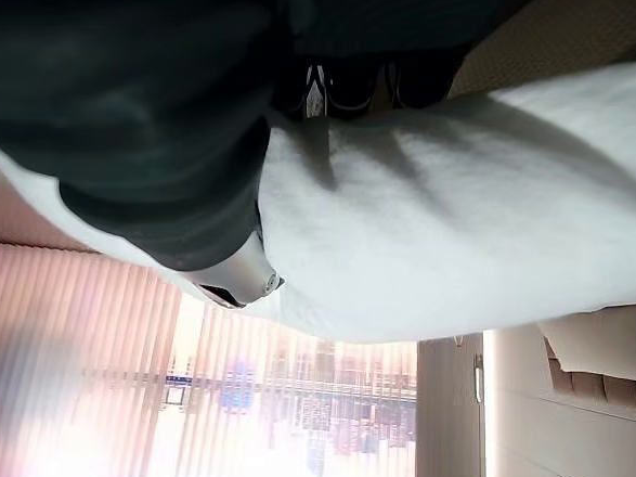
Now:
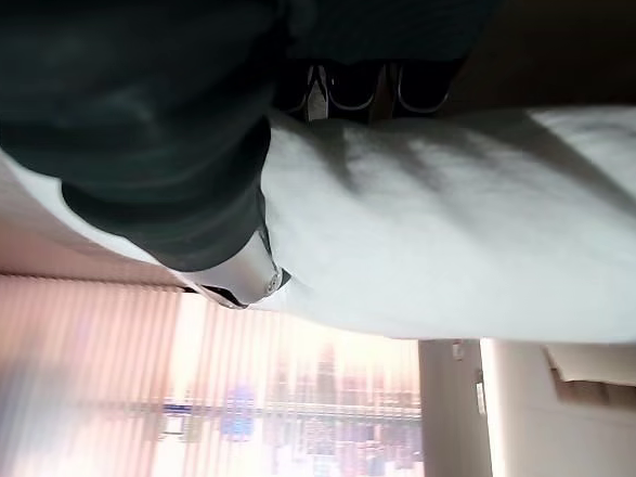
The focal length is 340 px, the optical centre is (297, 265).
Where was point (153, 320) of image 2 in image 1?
[155, 293]
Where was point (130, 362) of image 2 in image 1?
[133, 334]
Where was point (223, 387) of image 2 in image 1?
[223, 362]
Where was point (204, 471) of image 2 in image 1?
[202, 440]
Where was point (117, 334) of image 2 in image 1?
[120, 306]
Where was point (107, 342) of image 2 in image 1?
[111, 313]
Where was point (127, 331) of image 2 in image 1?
[130, 303]
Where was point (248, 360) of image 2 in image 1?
[248, 336]
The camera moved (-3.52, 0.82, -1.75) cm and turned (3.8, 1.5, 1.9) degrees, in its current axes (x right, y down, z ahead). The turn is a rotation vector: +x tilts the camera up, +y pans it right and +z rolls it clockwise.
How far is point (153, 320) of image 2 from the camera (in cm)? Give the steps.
In image 1: (155, 293)
Lens distortion: small
Corrected for the turn = (155, 293) rotated by (-3.8, -1.5, -1.9) degrees = (145, 321)
Disparity in x = 145 - 153 = -8 px, too small to triangulate
Estimated depth ≈ 176.6 cm
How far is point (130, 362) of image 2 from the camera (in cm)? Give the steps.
In image 1: (133, 334)
Lens distortion: small
Corrected for the turn = (133, 334) rotated by (-3.8, -1.5, -1.9) degrees = (122, 365)
Disparity in x = 122 - 130 = -8 px, too small to triangulate
Estimated depth ≈ 170.4 cm
